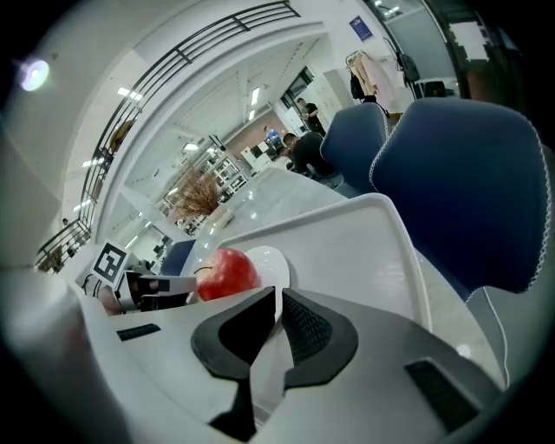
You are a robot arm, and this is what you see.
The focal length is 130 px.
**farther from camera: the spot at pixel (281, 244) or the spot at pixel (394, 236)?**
spot at pixel (281, 244)

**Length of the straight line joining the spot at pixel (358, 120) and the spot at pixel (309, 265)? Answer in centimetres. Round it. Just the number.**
53

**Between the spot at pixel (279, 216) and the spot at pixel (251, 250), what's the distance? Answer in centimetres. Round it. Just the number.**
12

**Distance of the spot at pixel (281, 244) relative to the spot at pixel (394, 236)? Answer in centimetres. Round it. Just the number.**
16

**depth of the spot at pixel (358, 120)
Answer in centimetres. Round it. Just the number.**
35

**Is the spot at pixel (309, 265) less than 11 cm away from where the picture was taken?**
no

